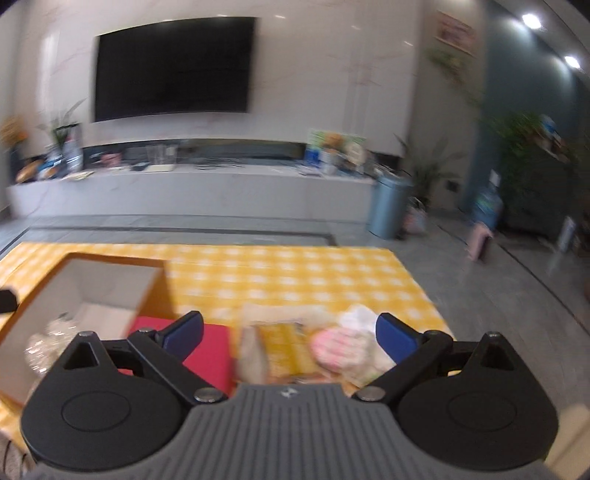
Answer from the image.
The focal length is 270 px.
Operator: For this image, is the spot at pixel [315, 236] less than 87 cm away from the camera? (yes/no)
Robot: no
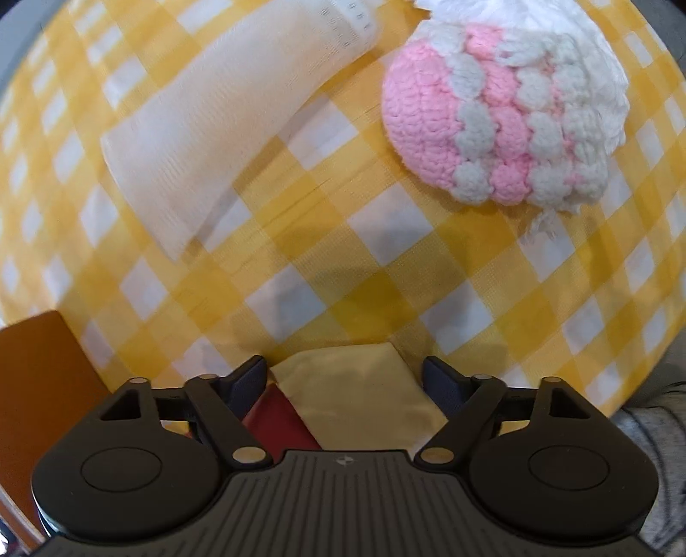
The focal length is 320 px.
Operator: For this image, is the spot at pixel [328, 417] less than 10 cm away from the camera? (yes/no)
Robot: no
